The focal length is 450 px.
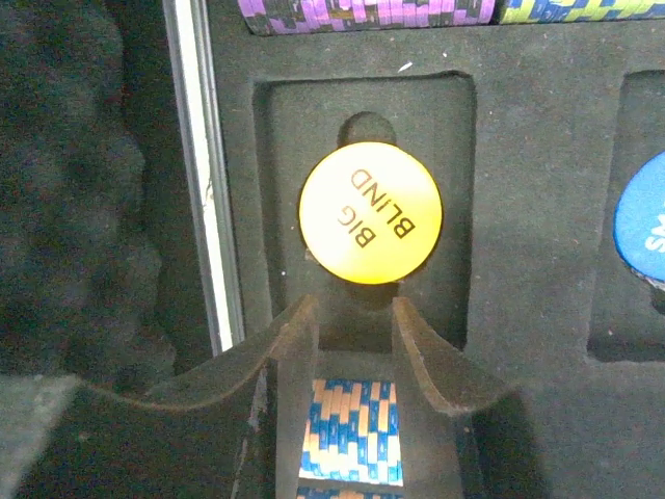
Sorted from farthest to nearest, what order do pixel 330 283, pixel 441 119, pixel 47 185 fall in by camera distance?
1. pixel 330 283
2. pixel 441 119
3. pixel 47 185

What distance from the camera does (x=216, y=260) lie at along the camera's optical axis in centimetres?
15.5

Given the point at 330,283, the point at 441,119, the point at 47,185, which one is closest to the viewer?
the point at 47,185

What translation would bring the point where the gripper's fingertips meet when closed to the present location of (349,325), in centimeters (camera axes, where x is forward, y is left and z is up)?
(2.1, 0.0, -1.1)

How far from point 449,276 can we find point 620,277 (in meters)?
0.06

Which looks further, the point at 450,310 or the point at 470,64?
the point at 450,310

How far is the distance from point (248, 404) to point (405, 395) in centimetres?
3.5

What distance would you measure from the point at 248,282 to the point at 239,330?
0.02 meters

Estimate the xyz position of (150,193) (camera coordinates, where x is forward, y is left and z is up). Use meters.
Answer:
(0.146, 0.057, 0.018)

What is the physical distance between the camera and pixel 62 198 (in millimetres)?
124

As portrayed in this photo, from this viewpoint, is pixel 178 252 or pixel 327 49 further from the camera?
pixel 178 252

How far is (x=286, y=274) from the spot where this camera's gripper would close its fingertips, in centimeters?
3.1

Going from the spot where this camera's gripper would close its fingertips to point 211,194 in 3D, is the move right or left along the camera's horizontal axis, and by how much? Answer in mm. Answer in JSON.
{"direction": "left", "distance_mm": 45}

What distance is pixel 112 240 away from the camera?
5.44 inches

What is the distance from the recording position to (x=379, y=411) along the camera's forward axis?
15.4 centimetres

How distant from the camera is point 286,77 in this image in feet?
0.44

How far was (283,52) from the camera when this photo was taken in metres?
0.13

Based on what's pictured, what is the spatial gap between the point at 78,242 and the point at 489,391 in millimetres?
114

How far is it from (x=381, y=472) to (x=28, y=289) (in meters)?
0.12

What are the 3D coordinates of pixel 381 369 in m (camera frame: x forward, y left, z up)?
(0.160, -0.018, -0.043)

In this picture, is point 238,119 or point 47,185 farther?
point 238,119

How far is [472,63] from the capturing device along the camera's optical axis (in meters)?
0.12

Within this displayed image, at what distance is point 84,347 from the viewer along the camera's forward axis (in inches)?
5.26

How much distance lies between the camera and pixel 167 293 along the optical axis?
0.16 meters

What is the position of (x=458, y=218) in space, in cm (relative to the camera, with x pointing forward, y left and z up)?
(14.9, -4.3, 1.0)

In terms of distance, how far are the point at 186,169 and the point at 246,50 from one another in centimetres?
4.0

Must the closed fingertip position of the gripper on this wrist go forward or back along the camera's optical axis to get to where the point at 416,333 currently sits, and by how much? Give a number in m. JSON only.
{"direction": "back", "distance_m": 0.043}
